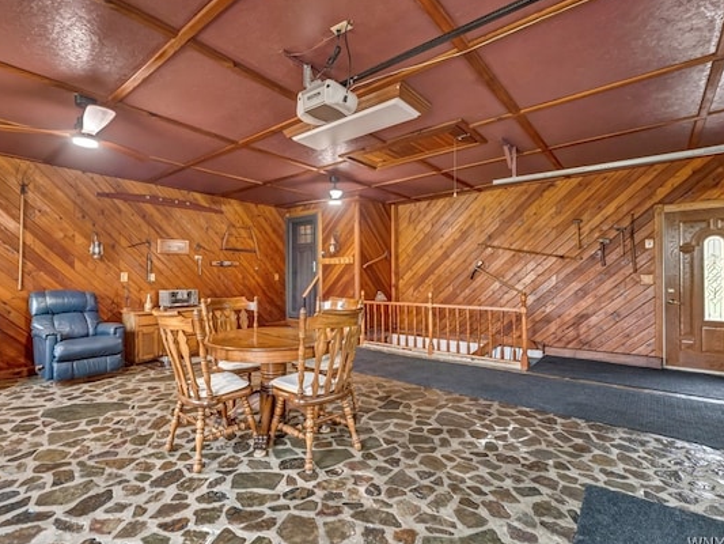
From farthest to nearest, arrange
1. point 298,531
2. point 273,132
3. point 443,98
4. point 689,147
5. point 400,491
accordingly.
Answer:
1. point 689,147
2. point 273,132
3. point 443,98
4. point 400,491
5. point 298,531

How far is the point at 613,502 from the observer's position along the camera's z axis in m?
2.36

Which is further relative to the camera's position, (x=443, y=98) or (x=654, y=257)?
(x=654, y=257)

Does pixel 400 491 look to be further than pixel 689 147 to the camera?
No

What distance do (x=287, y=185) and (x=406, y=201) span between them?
266 cm

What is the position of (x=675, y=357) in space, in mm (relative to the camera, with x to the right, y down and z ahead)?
(4277, 1164, 5436)

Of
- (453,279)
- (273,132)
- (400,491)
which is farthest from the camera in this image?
(453,279)

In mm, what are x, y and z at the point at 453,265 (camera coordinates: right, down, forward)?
(1700, -118, 7187)

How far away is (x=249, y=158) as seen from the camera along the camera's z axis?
4606mm

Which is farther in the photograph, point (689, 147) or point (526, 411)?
point (689, 147)

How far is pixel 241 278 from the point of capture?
723cm

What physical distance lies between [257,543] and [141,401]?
8.58 feet

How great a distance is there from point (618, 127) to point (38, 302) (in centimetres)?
704

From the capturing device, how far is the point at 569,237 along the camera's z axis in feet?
20.1

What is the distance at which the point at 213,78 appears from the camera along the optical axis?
2701 millimetres

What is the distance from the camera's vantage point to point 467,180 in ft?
19.7

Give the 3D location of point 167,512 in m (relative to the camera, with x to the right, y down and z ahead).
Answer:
(-1.13, 1.39, 2.07)

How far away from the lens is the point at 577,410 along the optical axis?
386 cm

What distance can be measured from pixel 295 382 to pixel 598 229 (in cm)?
532

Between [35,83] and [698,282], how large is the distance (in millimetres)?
7654

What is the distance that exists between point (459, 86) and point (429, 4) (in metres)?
1.00

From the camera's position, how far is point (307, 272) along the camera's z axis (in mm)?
7930

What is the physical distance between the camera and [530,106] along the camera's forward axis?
3.40 m
